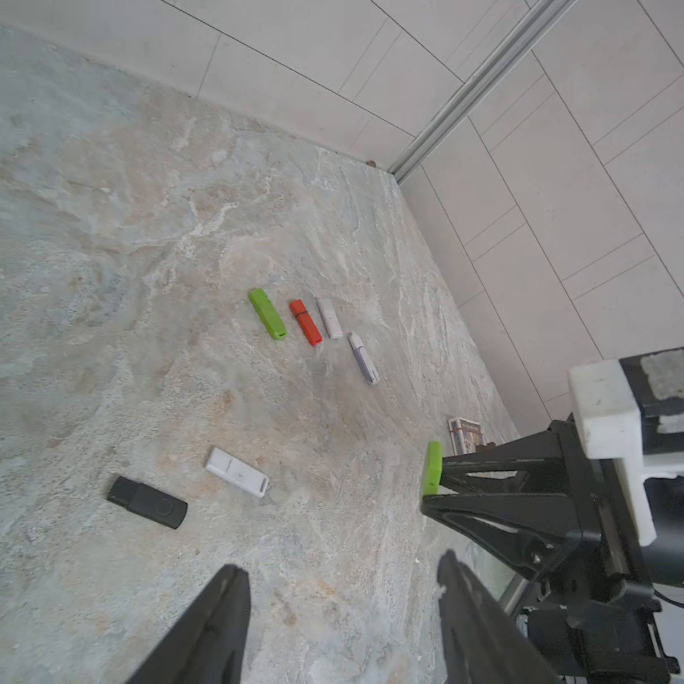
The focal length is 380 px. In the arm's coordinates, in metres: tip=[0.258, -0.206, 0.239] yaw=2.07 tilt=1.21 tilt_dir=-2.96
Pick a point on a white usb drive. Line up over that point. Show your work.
White usb drive: pixel (235, 471)
Where the gripper would land: (120, 623)
Error right in the picture ≈ 0.056 m
Error up in the picture ≈ 0.103 m
Picture right, in the arm's axes = (cos(yaw), sin(yaw)) = (cos(2.07), sin(2.07)) = (-0.479, 0.878)
Picture up, in the arm's axes = (-sin(yaw), cos(yaw)) = (-0.878, -0.479)
Move = error right * picture right + error up * picture up = 0.056 * (-0.479, 0.878) + 0.103 * (-0.878, -0.479) = (-0.117, 0.000) m
Goal = tip + move = (0.258, -0.206) + (-0.117, 0.000) = (0.141, -0.206) m
Distance to move = sqrt((-0.117)^2 + 0.000^2) = 0.117 m
Lined up before the move (within 0.02 m)? 0.117 >= 0.02, so no
